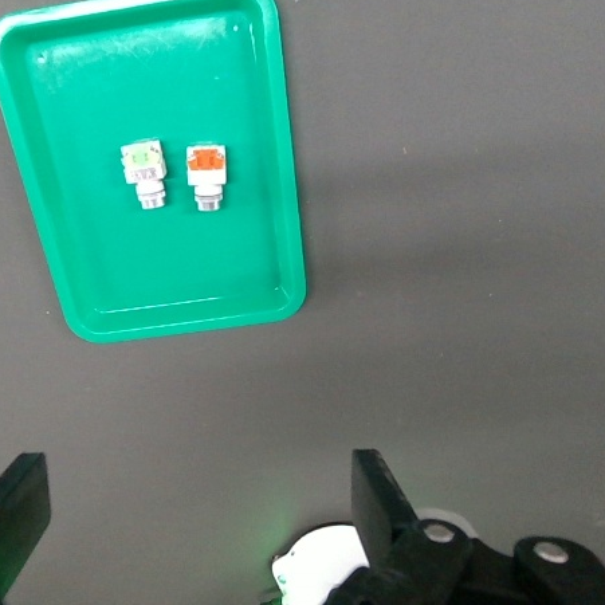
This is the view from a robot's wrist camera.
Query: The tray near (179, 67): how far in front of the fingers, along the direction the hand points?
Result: 35.3 centimeters
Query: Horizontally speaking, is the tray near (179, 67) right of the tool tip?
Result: no
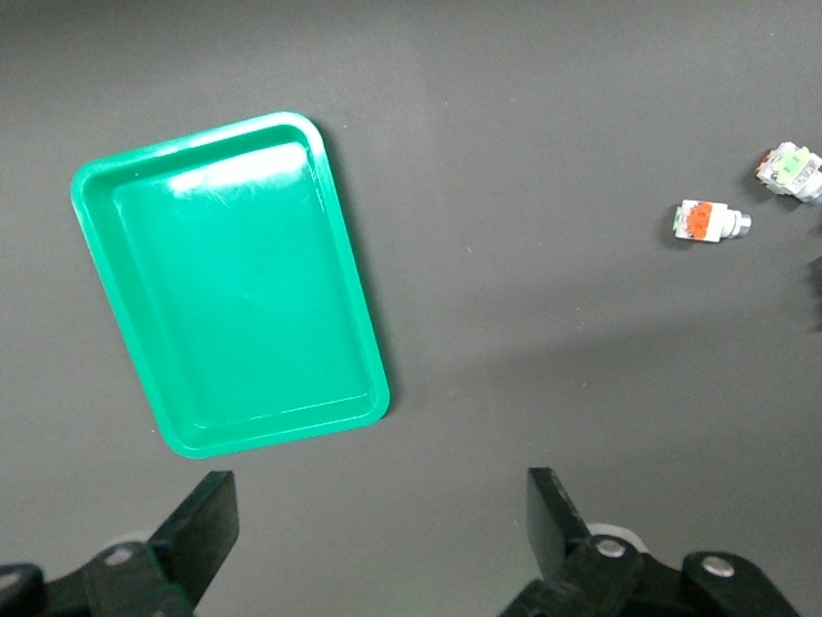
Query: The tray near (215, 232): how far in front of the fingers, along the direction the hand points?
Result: 37.4 centimeters
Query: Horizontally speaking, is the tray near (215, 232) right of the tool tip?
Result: no
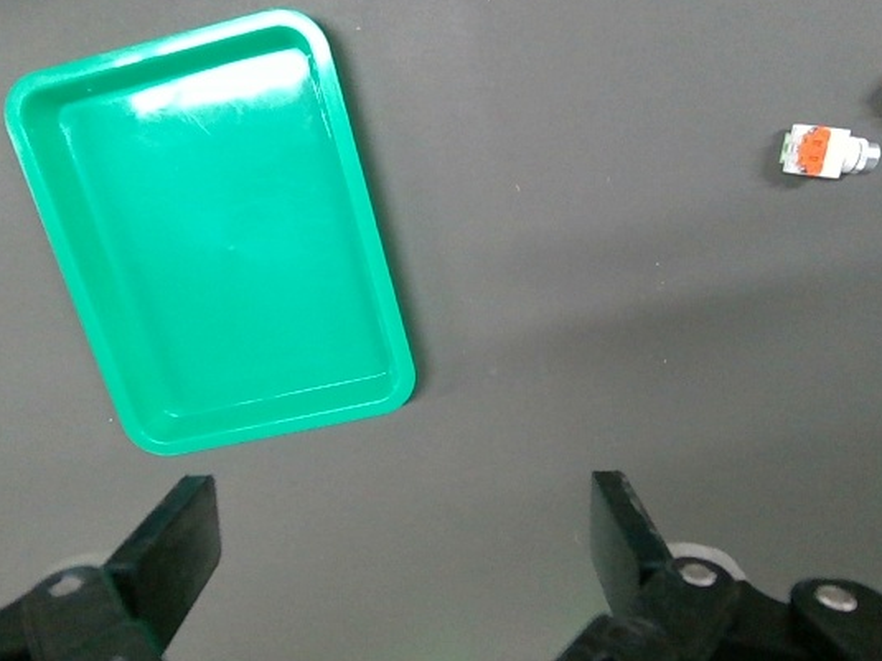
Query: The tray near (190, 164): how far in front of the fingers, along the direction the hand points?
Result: 37.3 centimeters
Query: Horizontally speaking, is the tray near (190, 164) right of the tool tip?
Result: no
